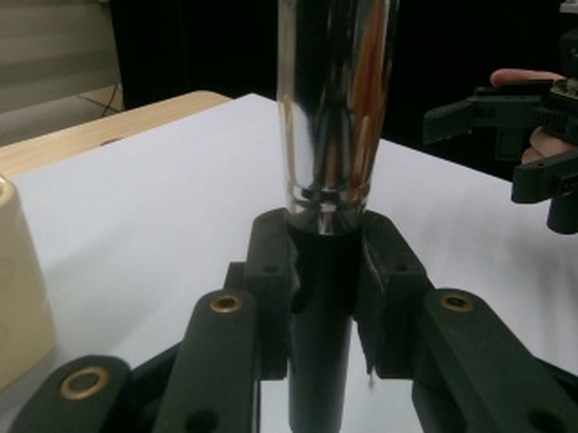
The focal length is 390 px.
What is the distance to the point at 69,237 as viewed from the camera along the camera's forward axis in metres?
0.302

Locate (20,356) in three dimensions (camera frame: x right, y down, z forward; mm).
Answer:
(-137, 72, 196)

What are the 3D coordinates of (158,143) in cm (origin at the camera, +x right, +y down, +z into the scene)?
(-15.3, -8.5, 45.3)

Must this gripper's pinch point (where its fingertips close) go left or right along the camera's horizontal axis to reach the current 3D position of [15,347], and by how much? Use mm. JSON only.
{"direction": "left", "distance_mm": 144}

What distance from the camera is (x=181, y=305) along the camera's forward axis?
0.266 metres

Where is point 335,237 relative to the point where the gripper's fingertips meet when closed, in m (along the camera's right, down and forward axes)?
(0.002, -0.003, -0.030)

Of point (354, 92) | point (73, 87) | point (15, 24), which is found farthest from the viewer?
point (73, 87)

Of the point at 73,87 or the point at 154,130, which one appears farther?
the point at 73,87

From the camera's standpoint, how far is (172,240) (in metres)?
0.319

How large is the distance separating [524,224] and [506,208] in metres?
0.031

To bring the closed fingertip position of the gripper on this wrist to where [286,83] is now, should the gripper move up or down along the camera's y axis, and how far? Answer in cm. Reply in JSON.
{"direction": "up", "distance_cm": 3.2}

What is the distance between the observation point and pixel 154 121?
54.7cm

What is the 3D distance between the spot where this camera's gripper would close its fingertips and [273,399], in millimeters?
147

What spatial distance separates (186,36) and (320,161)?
4.793ft

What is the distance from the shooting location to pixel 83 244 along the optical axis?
29.9cm

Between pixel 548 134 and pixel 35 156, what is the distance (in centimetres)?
49.0

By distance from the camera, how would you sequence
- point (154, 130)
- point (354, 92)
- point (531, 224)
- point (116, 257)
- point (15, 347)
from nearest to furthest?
point (354, 92) → point (15, 347) → point (116, 257) → point (531, 224) → point (154, 130)

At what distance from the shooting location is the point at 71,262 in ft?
0.925

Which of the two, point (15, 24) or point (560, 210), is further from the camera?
point (15, 24)

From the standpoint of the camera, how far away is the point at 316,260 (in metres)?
0.086

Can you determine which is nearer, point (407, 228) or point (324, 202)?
point (324, 202)

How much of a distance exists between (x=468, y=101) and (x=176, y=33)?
1.302 m

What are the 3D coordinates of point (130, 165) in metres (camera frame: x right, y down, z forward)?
(-0.165, -0.054, 0.404)

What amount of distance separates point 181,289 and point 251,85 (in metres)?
1.107

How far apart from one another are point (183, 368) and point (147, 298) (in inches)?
9.08

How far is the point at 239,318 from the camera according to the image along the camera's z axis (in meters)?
0.066

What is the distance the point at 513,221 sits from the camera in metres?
0.433
